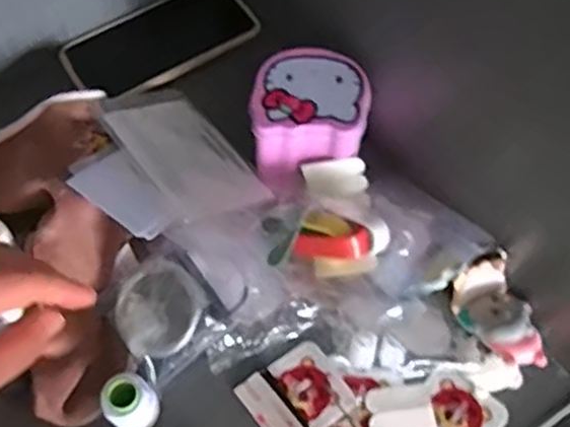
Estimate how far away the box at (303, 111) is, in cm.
52.7
